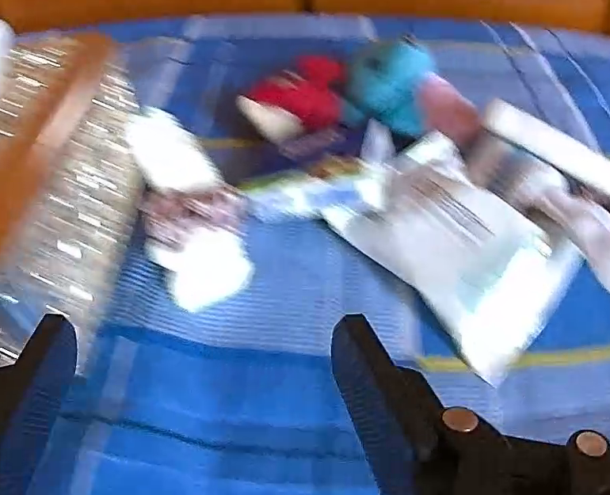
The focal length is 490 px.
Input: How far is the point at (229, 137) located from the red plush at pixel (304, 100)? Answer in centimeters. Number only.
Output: 6.1
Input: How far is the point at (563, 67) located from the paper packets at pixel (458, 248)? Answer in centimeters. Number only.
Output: 30.3
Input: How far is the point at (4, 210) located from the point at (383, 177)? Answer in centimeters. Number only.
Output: 17.8
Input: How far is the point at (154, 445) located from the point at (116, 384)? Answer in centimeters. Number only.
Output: 3.5
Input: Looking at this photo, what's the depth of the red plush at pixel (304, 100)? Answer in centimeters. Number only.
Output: 29.9
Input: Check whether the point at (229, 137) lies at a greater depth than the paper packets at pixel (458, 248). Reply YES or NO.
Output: YES
